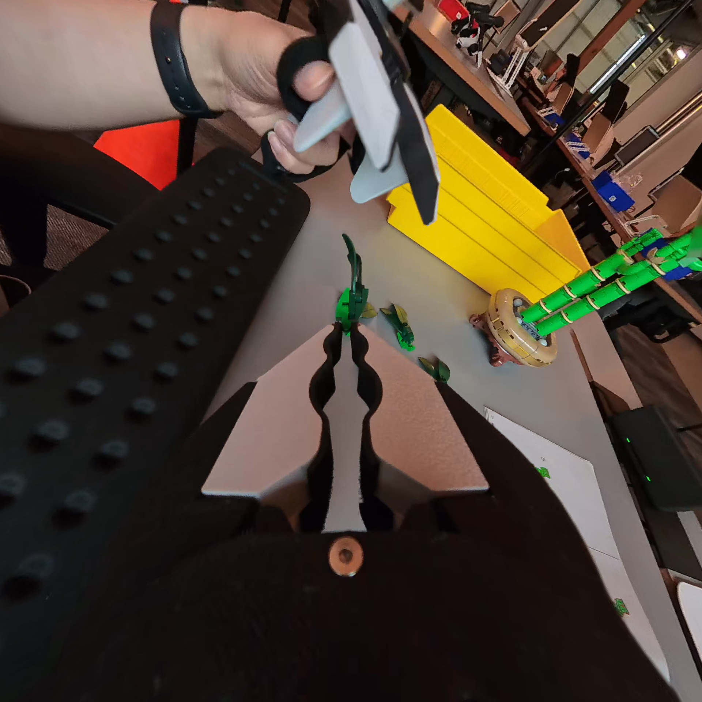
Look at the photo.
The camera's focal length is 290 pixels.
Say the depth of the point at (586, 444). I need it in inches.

Its depth is about 14.9 in.

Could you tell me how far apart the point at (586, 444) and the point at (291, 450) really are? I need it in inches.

About 17.7 in.

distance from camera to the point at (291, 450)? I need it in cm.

I'd estimate 7.3 cm.

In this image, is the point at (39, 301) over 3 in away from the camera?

yep

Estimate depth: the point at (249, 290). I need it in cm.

Estimated at 20.9 cm.

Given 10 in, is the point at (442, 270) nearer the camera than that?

nope

